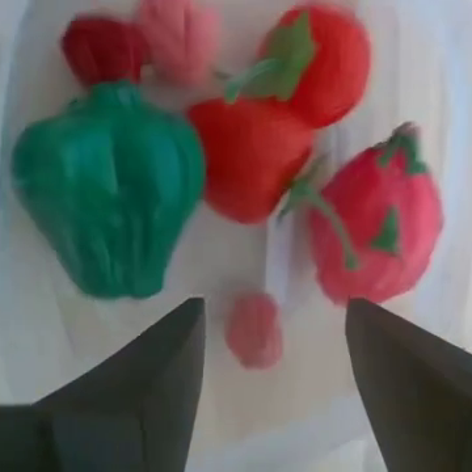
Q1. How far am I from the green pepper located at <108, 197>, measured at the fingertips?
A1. 5.2cm

